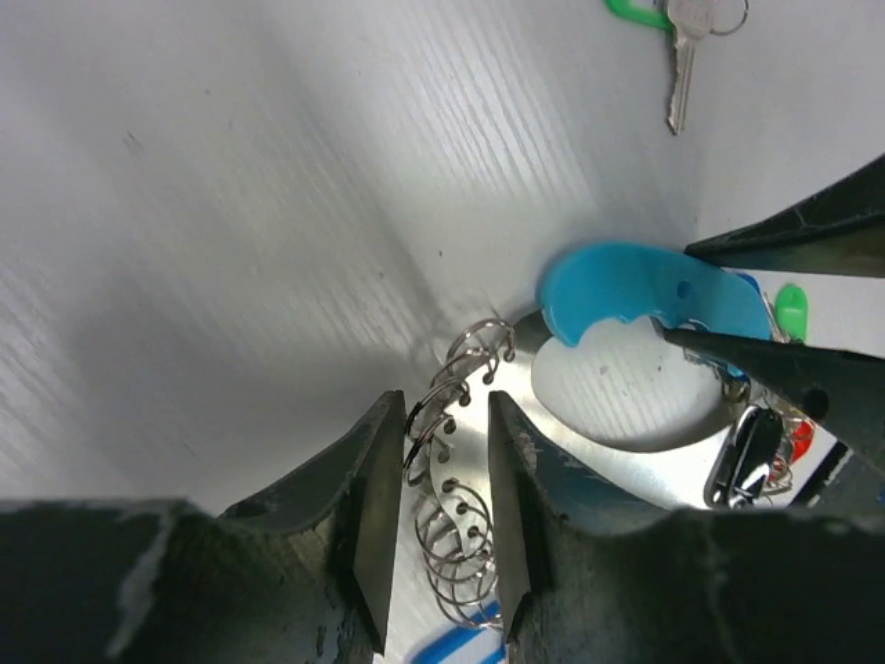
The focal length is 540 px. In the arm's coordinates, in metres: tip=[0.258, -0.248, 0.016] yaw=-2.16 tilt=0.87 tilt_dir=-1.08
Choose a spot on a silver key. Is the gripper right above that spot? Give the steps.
Silver key: pixel (689, 21)
Where the gripper would land: (429, 394)
Error right in the picture ≈ 0.098 m
Error up in the picture ≈ 0.118 m
Picture right, in the arm's axes = (cos(yaw), sin(yaw)) = (cos(-2.16), sin(-2.16)) = (-0.556, -0.831)
Picture up, in the arm's axes = (-sin(yaw), cos(yaw)) = (0.831, -0.556)
Move = error right × picture right + error up × picture up = 0.098 × (-0.556, -0.831) + 0.118 × (0.831, -0.556) = (0.044, -0.147) m
New position = tip + move = (0.258, -0.248) + (0.044, -0.147) = (0.302, -0.395) m
Length of the move = √(0.044² + (-0.147)²) = 0.153 m
Lined up (within 0.02 m)? 0.153 ≥ 0.02, so no
